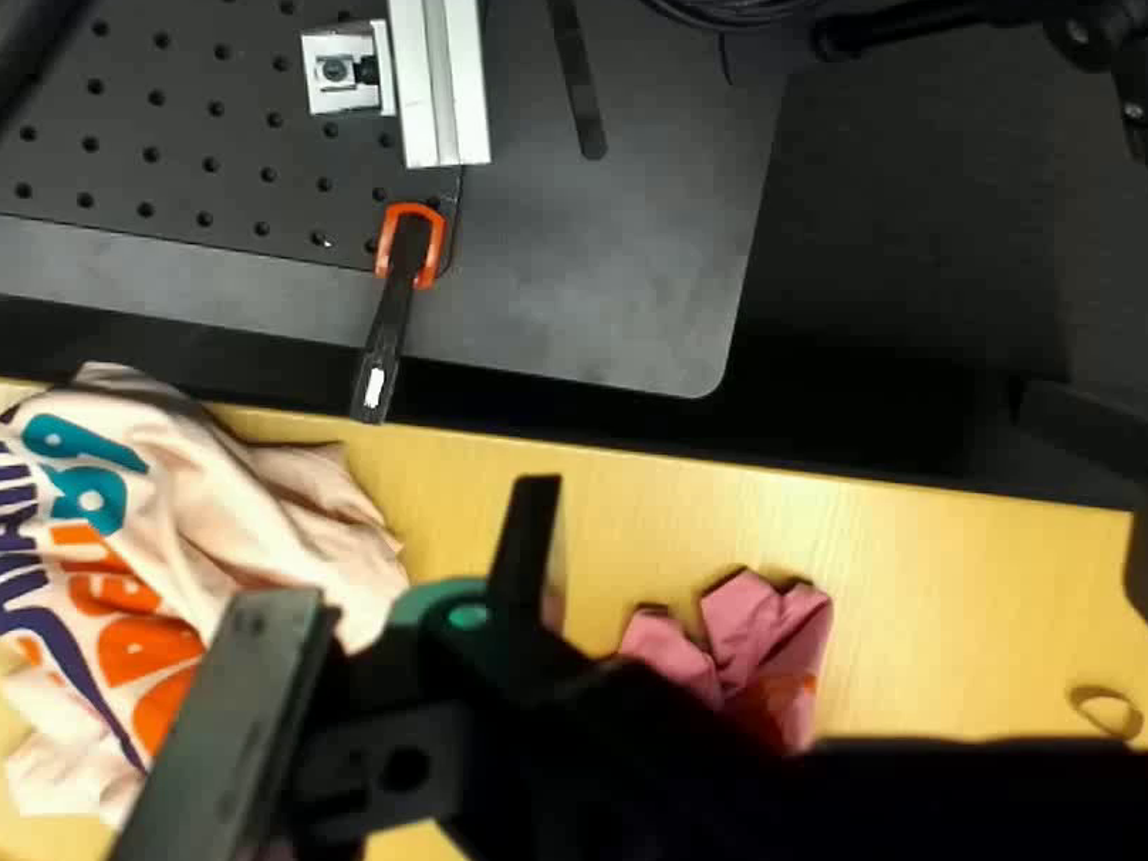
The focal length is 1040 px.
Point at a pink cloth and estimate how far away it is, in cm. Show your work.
Pixel: (755, 645)
Edges: (623, 634), (820, 668)
Apparent span = √((820 - 623)² + (668 - 634)²) = 200 px
True span ≈ 11.2 cm
Distance = focal length · true span / apparent span = 1040 · 11.2 / 200 = 58.2 cm
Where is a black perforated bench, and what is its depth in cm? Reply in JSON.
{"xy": [183, 78], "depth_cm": 48.2}
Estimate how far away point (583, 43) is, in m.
0.516
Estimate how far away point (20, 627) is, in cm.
46.2
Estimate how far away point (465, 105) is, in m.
0.481
